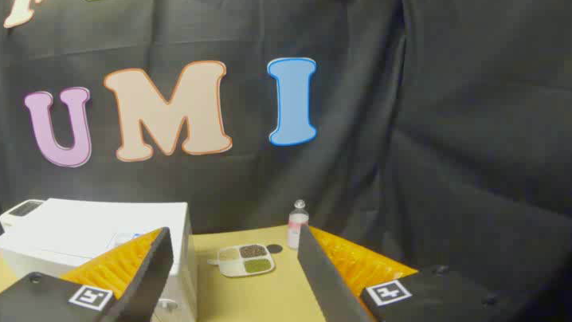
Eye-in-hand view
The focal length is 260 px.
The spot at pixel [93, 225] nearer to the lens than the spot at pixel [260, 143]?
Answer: Yes.
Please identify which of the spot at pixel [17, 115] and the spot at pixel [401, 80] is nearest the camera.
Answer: spot at pixel [17, 115]
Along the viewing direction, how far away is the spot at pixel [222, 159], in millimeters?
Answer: 743
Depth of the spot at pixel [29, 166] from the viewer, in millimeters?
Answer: 516
